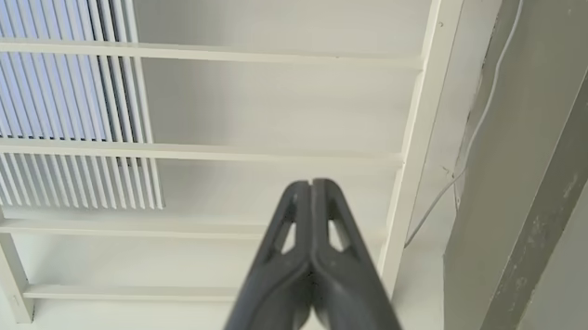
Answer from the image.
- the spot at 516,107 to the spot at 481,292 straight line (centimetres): 37.1
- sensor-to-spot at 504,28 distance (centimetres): 84.2
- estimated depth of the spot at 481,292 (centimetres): 89.8
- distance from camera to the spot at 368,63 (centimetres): 73.6
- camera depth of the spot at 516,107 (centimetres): 78.9
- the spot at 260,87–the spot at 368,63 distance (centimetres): 34.5
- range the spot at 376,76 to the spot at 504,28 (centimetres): 27.3
